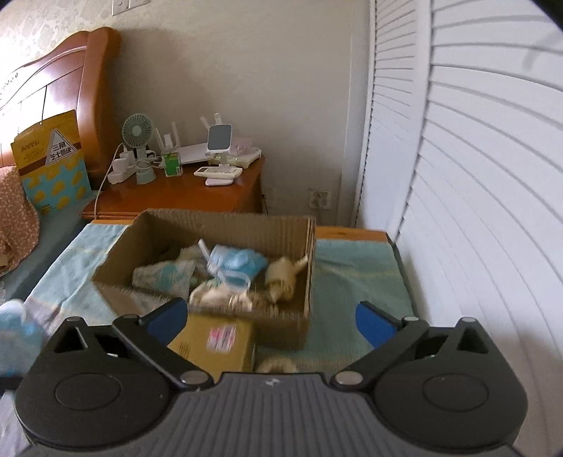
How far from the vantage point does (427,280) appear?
0.27m

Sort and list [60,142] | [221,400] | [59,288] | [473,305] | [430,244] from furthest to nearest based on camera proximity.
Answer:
1. [60,142]
2. [59,288]
3. [430,244]
4. [473,305]
5. [221,400]

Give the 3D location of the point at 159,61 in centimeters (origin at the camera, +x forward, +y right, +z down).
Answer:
(69.2, -39.4, -62.5)

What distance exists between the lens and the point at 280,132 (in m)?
0.83

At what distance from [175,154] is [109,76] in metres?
0.43

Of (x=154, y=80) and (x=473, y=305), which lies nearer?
(x=473, y=305)

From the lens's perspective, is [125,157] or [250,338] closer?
[250,338]

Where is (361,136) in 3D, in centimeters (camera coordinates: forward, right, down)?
(77.5, 28.9, -34.1)

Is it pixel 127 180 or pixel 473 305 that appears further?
pixel 127 180

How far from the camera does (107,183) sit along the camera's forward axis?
0.75 metres

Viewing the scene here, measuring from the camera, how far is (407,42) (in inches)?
13.10

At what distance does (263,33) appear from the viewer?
2.061 feet

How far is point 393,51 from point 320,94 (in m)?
0.34

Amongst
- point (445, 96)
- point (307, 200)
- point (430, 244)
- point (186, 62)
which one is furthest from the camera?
point (307, 200)

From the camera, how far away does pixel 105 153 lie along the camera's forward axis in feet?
2.39

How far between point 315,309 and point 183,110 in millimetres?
829

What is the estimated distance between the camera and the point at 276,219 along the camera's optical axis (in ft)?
1.00

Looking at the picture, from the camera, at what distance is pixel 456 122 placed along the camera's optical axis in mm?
194

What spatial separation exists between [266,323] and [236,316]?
0.03m

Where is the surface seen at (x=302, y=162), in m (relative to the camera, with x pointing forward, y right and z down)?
(0.884, 0.102, -0.272)

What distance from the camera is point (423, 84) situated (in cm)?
24.5

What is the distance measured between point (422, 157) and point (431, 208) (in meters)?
0.07

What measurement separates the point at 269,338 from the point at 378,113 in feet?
2.09
